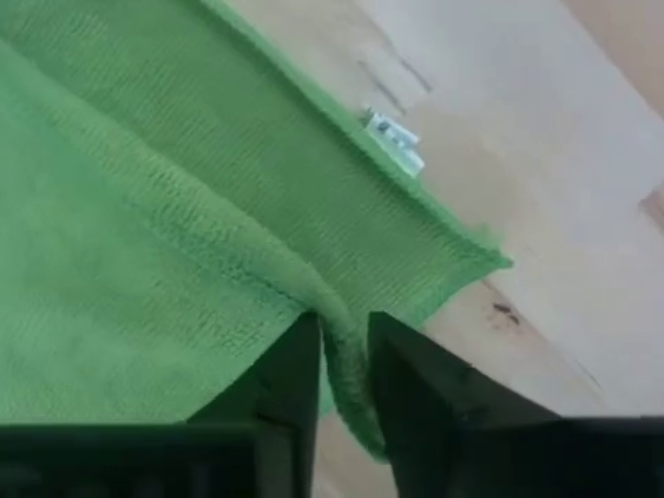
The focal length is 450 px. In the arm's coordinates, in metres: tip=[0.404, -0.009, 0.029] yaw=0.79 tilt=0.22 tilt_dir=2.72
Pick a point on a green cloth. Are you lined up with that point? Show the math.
Green cloth: at (126, 195)
Spot straight below the gripper: (340, 294)
Error right in the picture: about -0.067 m
Error up in the picture: about 0.031 m
Picture right, in the arm's axes = (cos(yaw), sin(yaw)) = (cos(0.79), sin(0.79)) = (0.704, 0.710)
Picture up, in the arm's axes = (-sin(yaw), cos(yaw)) = (-0.710, 0.704)
Move = error right * picture right + error up * picture up = -0.067 * (0.704, 0.710) + 0.031 * (-0.710, 0.704) = (-0.069, -0.026) m
Target = tip + move = (0.404, -0.009) + (-0.069, -0.026) = (0.335, -0.035) m
Distance to move = sqrt((-0.069)^2 + (-0.026)^2) = 0.074 m
Lined up (within 0.02 m)? 0.074 >= 0.02, so no
